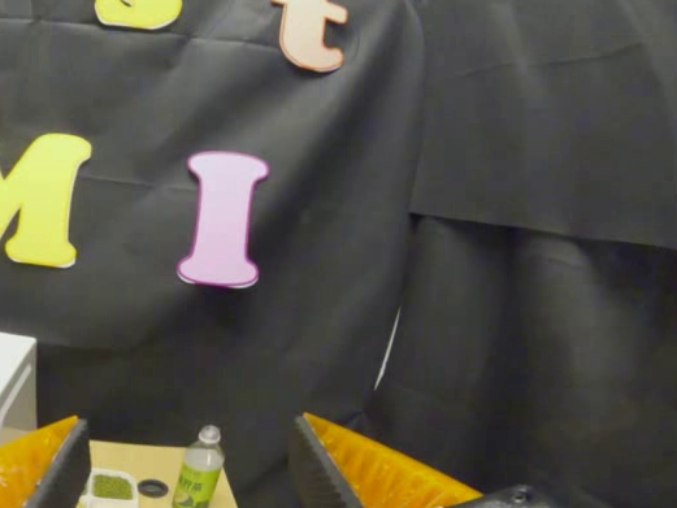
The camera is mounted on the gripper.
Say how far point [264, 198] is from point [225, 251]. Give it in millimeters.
153
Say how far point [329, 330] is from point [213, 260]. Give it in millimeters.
333
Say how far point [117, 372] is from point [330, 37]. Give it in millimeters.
1033
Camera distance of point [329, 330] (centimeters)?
96.5
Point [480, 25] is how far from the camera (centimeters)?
84.0
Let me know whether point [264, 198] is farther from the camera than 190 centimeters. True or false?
false
